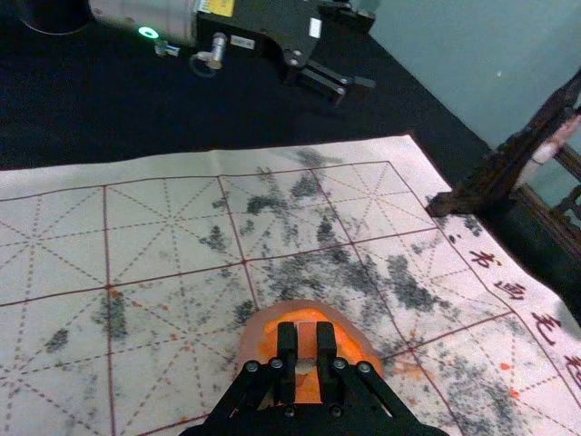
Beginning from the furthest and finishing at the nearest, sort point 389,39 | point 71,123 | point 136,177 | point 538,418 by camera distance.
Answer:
1. point 389,39
2. point 71,123
3. point 136,177
4. point 538,418

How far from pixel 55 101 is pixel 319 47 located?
1.300ft

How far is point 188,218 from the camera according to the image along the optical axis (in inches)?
11.93

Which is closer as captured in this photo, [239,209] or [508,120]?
[239,209]

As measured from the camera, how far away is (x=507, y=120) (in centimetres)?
44.3

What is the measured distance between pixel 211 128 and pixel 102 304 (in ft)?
0.725

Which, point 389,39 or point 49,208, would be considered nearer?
point 49,208

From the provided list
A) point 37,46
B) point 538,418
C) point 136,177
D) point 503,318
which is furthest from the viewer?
point 37,46

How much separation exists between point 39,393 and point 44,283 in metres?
0.074

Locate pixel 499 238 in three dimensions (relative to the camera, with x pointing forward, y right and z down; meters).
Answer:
(0.352, 0.210, 0.020)

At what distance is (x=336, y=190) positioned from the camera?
36.1cm

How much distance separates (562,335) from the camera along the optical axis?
10.98 inches

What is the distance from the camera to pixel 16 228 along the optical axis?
0.268m

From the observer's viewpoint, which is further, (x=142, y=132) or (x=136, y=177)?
(x=142, y=132)

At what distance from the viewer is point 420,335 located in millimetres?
266

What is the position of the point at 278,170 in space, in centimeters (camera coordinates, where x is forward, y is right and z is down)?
(36.6, -1.0, -4.9)

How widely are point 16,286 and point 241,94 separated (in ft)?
1.037

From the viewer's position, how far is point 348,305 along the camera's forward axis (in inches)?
10.82

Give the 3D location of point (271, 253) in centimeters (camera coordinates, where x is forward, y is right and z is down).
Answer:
(29.5, -1.3, 2.9)

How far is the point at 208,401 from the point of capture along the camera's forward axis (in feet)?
0.706

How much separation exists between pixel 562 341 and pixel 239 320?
250 mm

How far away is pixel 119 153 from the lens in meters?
0.340

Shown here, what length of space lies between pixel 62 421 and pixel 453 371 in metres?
0.246
